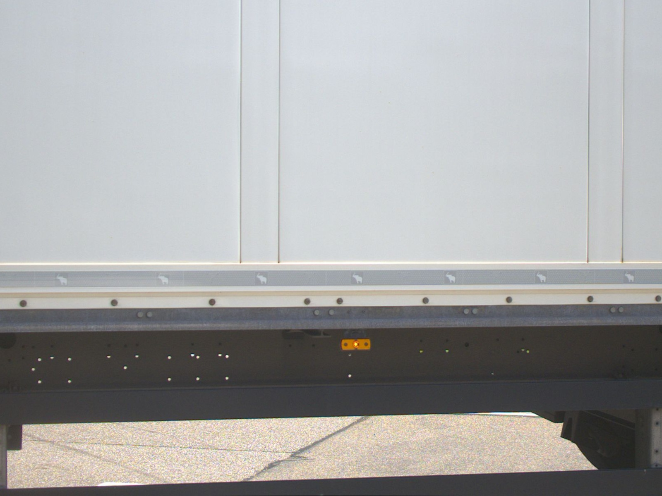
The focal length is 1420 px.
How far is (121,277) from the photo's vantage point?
4.87m

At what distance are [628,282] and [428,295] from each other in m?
0.73

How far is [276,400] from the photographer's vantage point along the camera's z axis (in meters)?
7.16

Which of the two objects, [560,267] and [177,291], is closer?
[177,291]

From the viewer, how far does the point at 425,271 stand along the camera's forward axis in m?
5.10

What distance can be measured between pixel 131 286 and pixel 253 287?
15.6 inches

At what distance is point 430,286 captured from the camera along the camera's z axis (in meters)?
4.76

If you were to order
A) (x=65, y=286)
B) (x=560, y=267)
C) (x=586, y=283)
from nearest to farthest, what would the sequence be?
(x=65, y=286)
(x=586, y=283)
(x=560, y=267)

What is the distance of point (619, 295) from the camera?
4.88 m

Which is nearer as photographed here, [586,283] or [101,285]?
[101,285]

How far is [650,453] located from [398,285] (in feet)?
8.68

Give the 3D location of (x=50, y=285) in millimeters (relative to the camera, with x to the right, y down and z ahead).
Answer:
(-918, 123, 4635)

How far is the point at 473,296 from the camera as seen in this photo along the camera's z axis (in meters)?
4.80

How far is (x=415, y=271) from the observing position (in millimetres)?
5082

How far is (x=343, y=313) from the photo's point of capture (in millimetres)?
5032

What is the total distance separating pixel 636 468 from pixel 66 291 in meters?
3.80

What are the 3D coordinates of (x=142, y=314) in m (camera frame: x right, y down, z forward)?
(-0.65, 0.23, 4.90)

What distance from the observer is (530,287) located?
190 inches

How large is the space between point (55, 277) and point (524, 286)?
1.59 metres

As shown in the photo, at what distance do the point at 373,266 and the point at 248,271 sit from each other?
45cm

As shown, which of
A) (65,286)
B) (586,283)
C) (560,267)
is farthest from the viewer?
(560,267)

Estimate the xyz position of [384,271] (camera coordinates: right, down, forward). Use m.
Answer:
(0.19, 0.08, 5.06)

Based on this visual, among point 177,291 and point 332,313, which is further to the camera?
point 332,313
